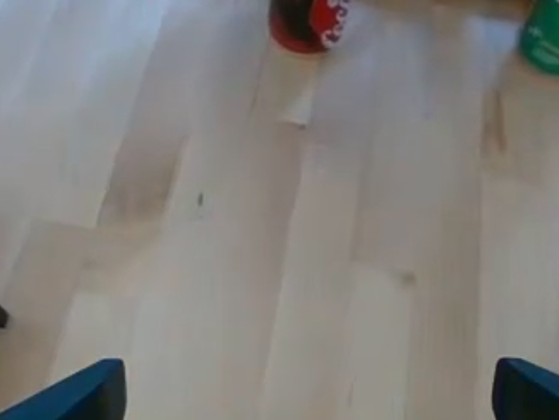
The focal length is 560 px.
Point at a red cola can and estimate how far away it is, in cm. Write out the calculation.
Position in the image: (306, 23)
Endpoints: (270, 12), (348, 12)
Size in the image = 348 − 270 = 78 px
True size ≈ 6.4 cm
Distance from the camera = focal length × true size / size in the image = 560 × 6.4 / 78 = 45.9 cm
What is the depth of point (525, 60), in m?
0.479
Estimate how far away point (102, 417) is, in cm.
9.3
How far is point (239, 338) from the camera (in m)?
0.379
